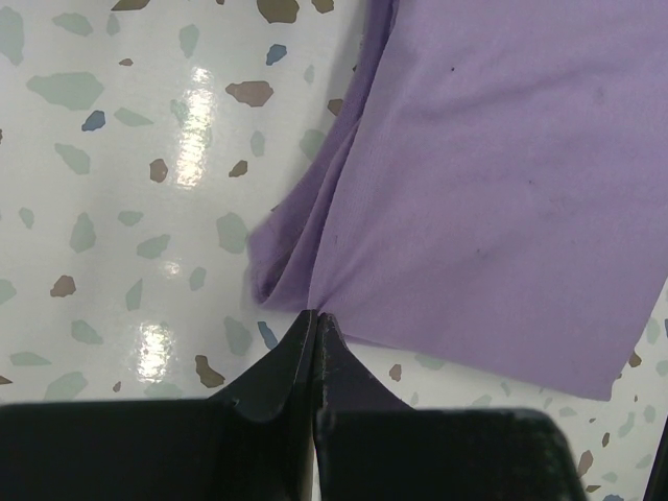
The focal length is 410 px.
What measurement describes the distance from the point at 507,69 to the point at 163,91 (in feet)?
0.53

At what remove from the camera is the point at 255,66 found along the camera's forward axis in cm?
18.6

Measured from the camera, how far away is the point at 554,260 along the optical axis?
22.2cm

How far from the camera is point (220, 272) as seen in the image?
0.638 feet

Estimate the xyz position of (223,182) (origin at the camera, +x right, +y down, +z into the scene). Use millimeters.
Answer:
(-54, -33, 189)

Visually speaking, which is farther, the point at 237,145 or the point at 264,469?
the point at 237,145

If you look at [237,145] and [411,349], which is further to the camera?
[411,349]

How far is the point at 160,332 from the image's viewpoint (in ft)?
0.62

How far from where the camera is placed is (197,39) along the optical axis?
0.18 meters

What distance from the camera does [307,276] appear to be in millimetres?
194

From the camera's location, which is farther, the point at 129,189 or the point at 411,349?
the point at 411,349

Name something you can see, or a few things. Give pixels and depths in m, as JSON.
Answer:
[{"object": "lavender cloth", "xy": [491, 188], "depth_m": 0.206}]

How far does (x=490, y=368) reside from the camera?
0.22 m

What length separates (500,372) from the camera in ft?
0.74

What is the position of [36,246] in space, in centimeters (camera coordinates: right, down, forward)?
(-13.1, -0.3, 17.2)

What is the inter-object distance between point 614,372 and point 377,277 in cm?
16.4

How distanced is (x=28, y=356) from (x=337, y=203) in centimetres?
15.2

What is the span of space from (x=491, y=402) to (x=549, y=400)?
0.04 m
